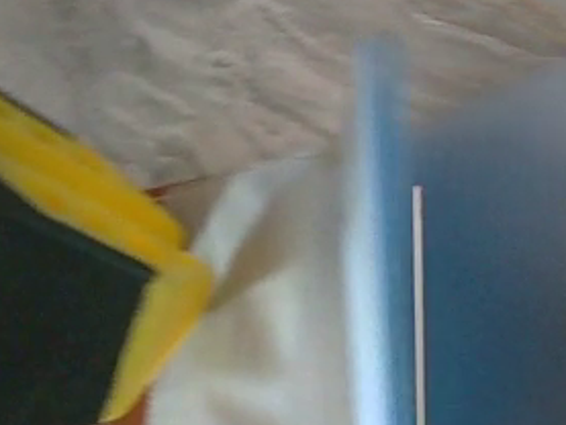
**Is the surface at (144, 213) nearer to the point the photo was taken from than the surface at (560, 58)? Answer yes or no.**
no

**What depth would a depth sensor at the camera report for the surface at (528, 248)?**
Estimated at 153 millimeters.

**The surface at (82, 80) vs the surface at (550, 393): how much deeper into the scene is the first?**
My estimate is 106 millimeters.

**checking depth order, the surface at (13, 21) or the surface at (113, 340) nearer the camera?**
Going with the surface at (113, 340).

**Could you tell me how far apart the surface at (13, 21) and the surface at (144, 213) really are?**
The distance is about 105 millimeters.

